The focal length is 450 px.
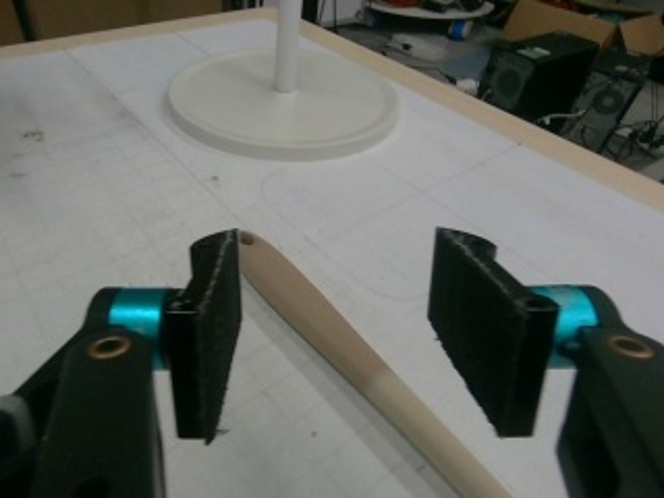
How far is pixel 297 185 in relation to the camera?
0.318 meters

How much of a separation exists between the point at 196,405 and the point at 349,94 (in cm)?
37.9

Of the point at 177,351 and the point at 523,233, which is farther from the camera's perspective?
the point at 523,233

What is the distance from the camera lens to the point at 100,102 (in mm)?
380

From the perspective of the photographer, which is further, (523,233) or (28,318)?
(523,233)

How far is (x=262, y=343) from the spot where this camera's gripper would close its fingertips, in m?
0.117

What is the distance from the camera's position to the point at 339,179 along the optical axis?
33.0 cm

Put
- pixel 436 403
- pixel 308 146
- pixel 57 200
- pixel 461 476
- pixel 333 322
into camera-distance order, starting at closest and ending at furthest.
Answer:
pixel 461 476 < pixel 436 403 < pixel 333 322 < pixel 57 200 < pixel 308 146

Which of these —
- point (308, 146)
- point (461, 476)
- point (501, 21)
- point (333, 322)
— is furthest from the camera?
point (501, 21)

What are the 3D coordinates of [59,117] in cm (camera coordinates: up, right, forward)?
(11.0, -22.7, 35.5)

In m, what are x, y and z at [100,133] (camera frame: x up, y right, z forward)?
(0.092, -0.184, 0.342)

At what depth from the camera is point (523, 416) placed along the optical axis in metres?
0.079

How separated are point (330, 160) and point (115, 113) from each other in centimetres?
19.1

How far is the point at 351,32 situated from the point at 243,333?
103.78 inches

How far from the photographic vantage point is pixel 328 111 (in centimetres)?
38.3

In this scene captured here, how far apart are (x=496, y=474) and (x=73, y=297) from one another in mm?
213

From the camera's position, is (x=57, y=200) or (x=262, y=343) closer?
(x=262, y=343)

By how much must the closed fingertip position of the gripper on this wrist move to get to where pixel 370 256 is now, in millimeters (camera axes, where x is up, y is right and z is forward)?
(2, 24, 160)

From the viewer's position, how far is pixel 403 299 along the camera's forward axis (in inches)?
9.86

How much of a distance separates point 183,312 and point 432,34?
9.544ft

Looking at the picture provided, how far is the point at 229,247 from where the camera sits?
9.5 cm

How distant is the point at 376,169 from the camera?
13.62 inches

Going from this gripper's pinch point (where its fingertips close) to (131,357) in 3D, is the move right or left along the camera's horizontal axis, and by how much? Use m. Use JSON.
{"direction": "left", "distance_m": 0.026}

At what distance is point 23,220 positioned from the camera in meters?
0.260

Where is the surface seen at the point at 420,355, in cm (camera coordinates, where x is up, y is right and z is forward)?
(-5.2, 4.2, 22.4)

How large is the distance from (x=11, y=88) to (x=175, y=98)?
0.528 feet

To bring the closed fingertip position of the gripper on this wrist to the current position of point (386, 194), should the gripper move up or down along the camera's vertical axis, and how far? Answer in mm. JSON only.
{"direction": "up", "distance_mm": 45}
